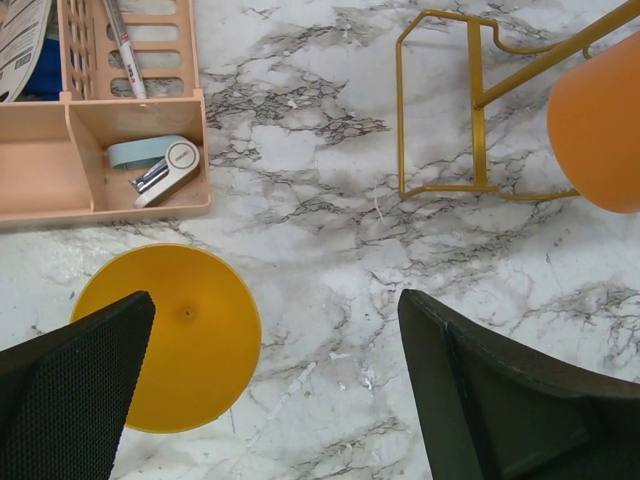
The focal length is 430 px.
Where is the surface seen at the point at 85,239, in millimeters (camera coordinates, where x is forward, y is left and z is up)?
(332, 186, 0)

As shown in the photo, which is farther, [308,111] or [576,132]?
[308,111]

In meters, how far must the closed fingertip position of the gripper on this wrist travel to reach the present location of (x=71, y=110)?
0.205

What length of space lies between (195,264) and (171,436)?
0.192 m

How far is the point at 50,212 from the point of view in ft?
0.955

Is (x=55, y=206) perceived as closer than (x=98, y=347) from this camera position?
No

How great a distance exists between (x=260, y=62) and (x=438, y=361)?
13.31 inches

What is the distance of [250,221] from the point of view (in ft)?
1.199

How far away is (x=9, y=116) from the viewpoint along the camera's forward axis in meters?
0.264

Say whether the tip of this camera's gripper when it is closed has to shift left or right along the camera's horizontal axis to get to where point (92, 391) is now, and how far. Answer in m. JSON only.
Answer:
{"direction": "left", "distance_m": 0.039}

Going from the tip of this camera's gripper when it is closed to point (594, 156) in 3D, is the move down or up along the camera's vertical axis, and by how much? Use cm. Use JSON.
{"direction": "up", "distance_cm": 6.0}

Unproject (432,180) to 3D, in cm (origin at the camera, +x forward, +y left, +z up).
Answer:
(41.0, -10.4, 5.5)

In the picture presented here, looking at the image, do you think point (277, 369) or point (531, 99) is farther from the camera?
point (531, 99)

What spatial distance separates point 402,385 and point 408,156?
0.207 meters

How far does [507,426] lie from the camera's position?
0.078m

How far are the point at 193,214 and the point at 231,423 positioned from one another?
173 millimetres

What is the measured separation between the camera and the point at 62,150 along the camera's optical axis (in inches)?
12.14

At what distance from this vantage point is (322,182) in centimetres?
38.4

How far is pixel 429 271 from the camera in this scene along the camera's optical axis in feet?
1.315

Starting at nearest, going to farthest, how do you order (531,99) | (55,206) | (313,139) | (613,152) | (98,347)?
(98,347) → (613,152) → (55,206) → (313,139) → (531,99)

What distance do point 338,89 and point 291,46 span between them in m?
0.057

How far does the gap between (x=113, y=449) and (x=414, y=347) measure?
9.1 centimetres

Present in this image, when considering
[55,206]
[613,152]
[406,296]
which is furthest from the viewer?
[55,206]

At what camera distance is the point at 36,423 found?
0.078 metres

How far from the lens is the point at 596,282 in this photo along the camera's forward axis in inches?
17.45

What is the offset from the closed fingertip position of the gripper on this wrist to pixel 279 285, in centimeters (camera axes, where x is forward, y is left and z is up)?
(21.8, 1.9, -1.8)

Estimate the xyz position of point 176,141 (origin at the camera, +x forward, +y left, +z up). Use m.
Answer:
(0.329, 0.111, 0.076)
